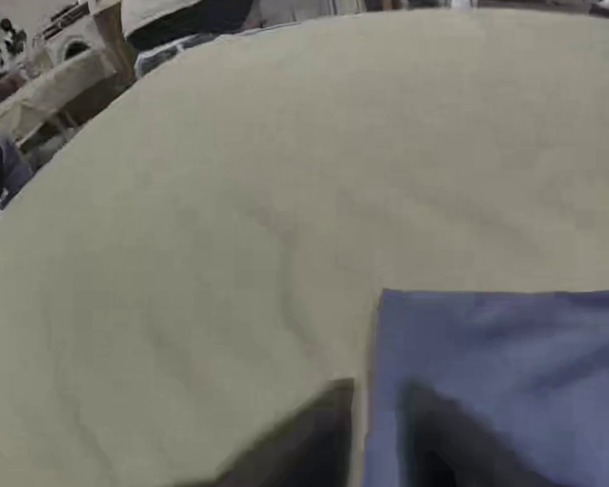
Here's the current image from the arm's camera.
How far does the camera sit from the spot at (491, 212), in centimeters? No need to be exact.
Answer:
22 centimeters
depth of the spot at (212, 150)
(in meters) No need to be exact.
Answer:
0.39 meters
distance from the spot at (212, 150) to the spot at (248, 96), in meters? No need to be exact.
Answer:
0.14 meters
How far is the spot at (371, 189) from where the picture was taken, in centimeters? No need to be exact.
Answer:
27 centimeters
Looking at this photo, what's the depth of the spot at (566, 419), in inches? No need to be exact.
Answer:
4 inches
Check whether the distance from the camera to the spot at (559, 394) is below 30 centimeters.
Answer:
Yep
